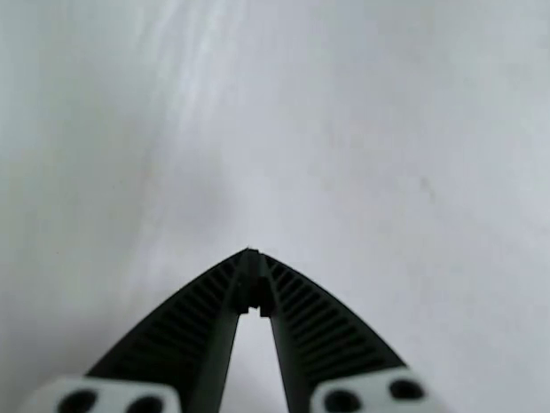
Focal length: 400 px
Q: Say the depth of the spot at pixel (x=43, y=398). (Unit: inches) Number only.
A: 2.9
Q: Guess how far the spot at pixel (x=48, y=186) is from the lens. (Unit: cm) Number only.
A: 17.2
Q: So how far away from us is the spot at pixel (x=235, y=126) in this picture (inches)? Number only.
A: 6.7
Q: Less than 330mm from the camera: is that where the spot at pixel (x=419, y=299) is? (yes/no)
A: yes
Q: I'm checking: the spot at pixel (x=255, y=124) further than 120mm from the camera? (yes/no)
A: yes
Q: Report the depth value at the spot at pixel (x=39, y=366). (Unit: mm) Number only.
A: 175
